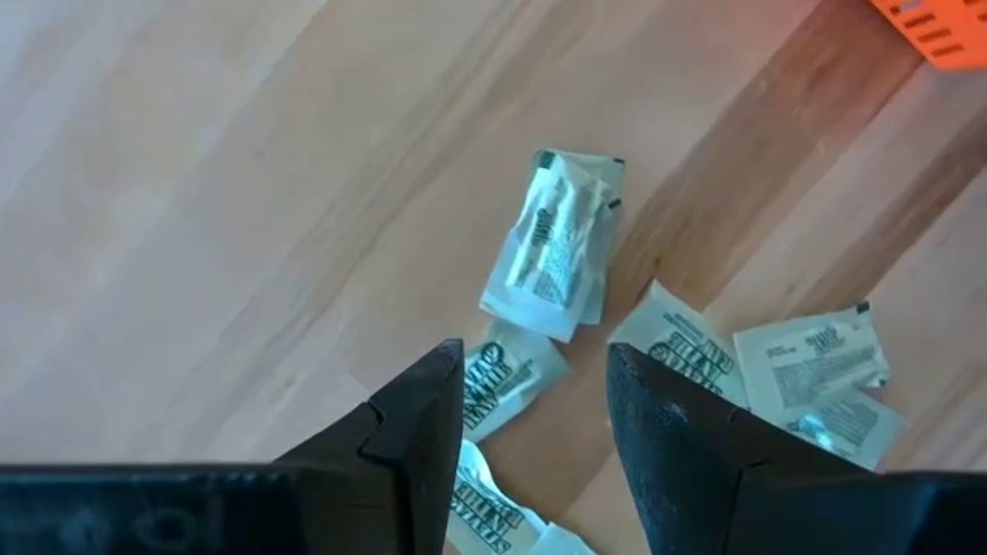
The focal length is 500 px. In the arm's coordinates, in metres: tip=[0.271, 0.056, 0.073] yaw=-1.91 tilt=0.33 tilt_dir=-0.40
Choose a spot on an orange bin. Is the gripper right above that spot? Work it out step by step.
Orange bin: at (936, 39)
Spot straight below the gripper: (522, 331)
Error right in the image ≈ 0.141 m
Error up in the image ≈ 0.100 m
Image right, in the arm's axes = (cos(yaw), sin(yaw)) = (cos(-1.91), sin(-1.91)) = (-0.333, -0.943)
Image up, in the arm's axes = (-sin(yaw), cos(yaw)) = (0.943, -0.333)
Move = error right * image right + error up * image up = 0.141 * (-0.333, -0.943) + 0.100 * (0.943, -0.333) = (0.047, -0.166) m
Goal = tip + move = (0.271, 0.056) + (0.047, -0.166) = (0.318, -0.110) m
Distance to move = sqrt(0.047^2 + (-0.166)^2) = 0.173 m
Lined up (within 0.02 m)? 0.173 >= 0.02, so no
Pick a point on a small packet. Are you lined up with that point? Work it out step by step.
Small packet: at (515, 364)
Spot straight below the gripper: (522, 331)
Error right in the image ≈ -0.002 m
Error up in the image ≈ -0.012 m
Image right, in the arm's axes = (cos(yaw), sin(yaw)) = (cos(-1.91), sin(-1.91)) = (-0.333, -0.943)
Image up, in the arm's axes = (-sin(yaw), cos(yaw)) = (0.943, -0.333)
Move = error right * image right + error up * image up = -0.002 * (-0.333, -0.943) + (-0.012) * (0.943, -0.333) = (-0.011, 0.006) m
Goal = tip + move = (0.271, 0.056) + (-0.011, 0.006) = (0.260, 0.062) m
Distance to move = sqrt((-0.011)^2 + 0.006^2) = 0.013 m
Lined up (within 0.02 m)? 0.013 < 0.02, so yes
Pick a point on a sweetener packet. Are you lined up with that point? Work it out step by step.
Sweetener packet: at (495, 526)
Spot straight below the gripper: (522, 331)
Error right in the image ≈ -0.010 m
Error up in the image ≈ -0.077 m
Image right, in the arm's axes = (cos(yaw), sin(yaw)) = (cos(-1.91), sin(-1.91)) = (-0.333, -0.943)
Image up, in the arm's axes = (-sin(yaw), cos(yaw)) = (0.943, -0.333)
Move = error right * image right + error up * image up = -0.010 * (-0.333, -0.943) + (-0.077) * (0.943, -0.333) = (-0.069, 0.035) m
Goal = tip + move = (0.271, 0.056) + (-0.069, 0.035) = (0.202, 0.091) m
Distance to move = sqrt((-0.069)^2 + 0.035^2) = 0.077 m
Lined up (within 0.02 m)? 0.077 >= 0.02, so no
